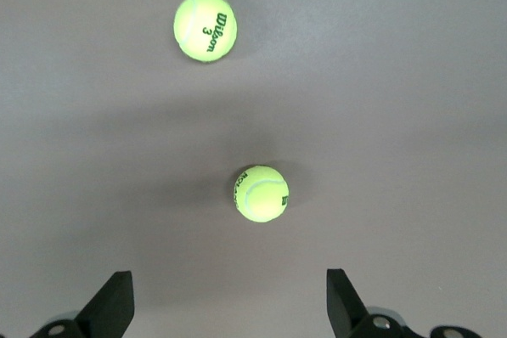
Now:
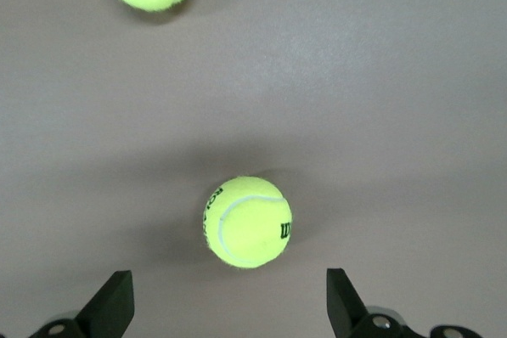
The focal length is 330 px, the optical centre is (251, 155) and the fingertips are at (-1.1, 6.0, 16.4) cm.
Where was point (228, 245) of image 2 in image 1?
[249, 209]
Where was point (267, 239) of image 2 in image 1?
[273, 205]
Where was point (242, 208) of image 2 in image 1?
[259, 187]
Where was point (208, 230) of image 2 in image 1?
[238, 199]
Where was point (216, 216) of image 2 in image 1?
[243, 191]
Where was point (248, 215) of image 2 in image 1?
[263, 191]
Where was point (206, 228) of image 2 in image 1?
[236, 197]
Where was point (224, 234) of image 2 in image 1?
[248, 202]
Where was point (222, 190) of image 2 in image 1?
[246, 175]
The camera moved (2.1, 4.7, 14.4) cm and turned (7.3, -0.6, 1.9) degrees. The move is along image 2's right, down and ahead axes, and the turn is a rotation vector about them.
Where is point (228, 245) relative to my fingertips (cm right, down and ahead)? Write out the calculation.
Same point in image 1: (249, 209)
Lens distortion: small
Corrected for the turn = (249, 209) rotated by (-7.3, 0.6, -1.9) degrees = (255, 253)
Parallax in x = 255 − 228 = 27 px
Pixels from centre = 255 − 251 = 4 px
Depth = (focal length × move right − pixels from centre × move ahead) ÷ parallax = (330 × 2.1 − 4 × 14.4) ÷ 27 = (693 − 57.6) ÷ 27 = 635.4 ÷ 27 = 23.5 cm
Right of the camera = (x − centre x) × depth ÷ focal length = (228 − 251) × 23.5 ÷ 330 = -1.6 cm
Down from the camera = (y − centre y) × depth ÷ focal length = (245 − 155) × 23.5 ÷ 330 = 6.4 cm
From the fingertips = (right, down, depth) − fingertips = (-1.6, 6.4, 23.5) − (-1.1, 6.0, 16.4) = (-0.5, 0.4, 7.1) cm
Between the fingers? no
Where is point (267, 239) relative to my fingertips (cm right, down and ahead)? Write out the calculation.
Same point in image 1: (273, 205)
Lens distortion: small, but the shift is too small to rely on once the turn is undone
Depth ≈ 22.9 cm
Right of the camera = (x − centre x) × depth ÷ focal length = (267 − 251) × 22.9 ÷ 330 = 1.1 cm
Down from the camera = (y − centre y) × depth ÷ focal length = (239 − 155) × 22.9 ÷ 330 = 5.8 cm
From the fingertips = (right, down, depth) − fingertips = (1.1, 5.8, 22.9) − (-1.1, 6.0, 16.4) = (2.2, -0.2, 6.5) cm
Between the fingers? no
